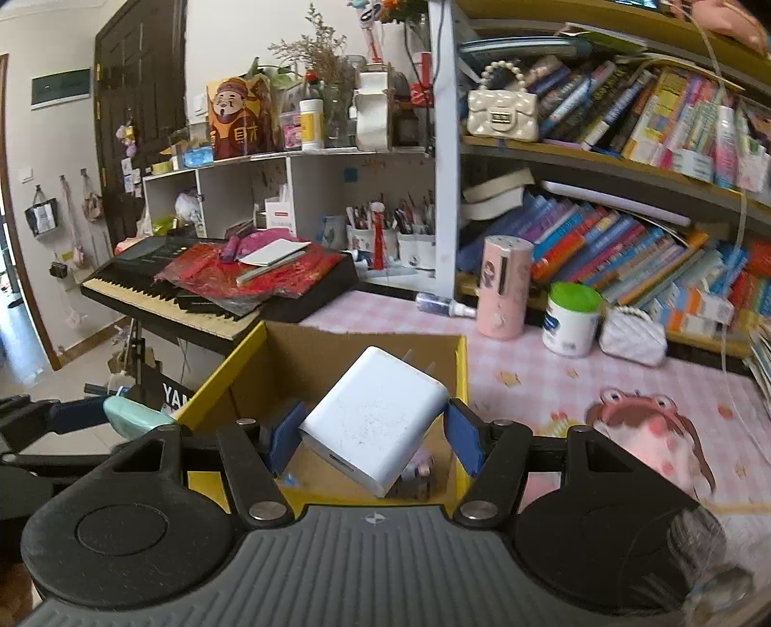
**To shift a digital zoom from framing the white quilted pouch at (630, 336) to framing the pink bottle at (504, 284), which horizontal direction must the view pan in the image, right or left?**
Left.

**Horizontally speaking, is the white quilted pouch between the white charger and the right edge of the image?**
Yes.

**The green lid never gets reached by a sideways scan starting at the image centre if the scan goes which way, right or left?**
Left.

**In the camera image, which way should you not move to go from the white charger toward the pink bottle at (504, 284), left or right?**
Left.

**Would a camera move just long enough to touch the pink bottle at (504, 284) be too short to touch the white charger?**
No.

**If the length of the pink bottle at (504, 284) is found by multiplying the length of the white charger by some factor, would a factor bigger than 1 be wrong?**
No.

